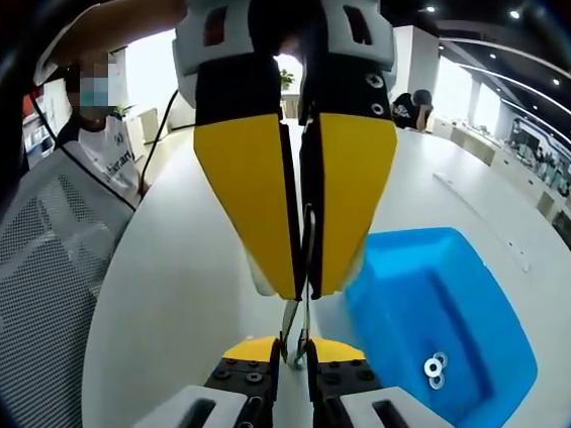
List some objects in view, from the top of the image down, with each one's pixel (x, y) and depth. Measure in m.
1. green potted plant: [287, 79], 2.365 m
2. metal washer: [433, 367], 0.117 m
3. metal washer: [437, 383], 0.108 m

